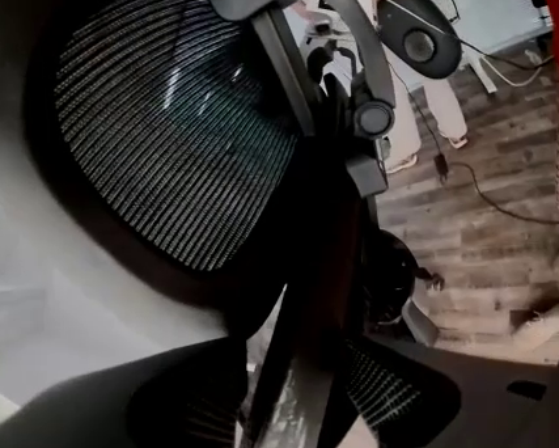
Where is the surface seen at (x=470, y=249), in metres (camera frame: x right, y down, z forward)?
(0.883, 0.099, 0.675)

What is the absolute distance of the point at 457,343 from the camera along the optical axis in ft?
1.779

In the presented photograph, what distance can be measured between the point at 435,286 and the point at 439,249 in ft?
0.639

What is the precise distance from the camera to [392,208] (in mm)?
1213

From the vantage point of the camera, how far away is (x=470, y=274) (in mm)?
629

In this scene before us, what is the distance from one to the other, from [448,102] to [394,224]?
80.5 centimetres

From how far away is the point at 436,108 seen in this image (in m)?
0.881

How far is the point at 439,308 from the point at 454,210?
1.731 ft

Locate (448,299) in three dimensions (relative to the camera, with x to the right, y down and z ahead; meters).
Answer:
(0.761, 0.329, 0.670)

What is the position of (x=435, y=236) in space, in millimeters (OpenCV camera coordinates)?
(823, 51, 866)

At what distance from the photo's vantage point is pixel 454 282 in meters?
0.678

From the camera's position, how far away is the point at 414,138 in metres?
1.094

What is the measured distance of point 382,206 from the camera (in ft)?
4.264

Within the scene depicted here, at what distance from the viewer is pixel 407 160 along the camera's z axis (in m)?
1.241

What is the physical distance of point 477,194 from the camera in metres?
0.736
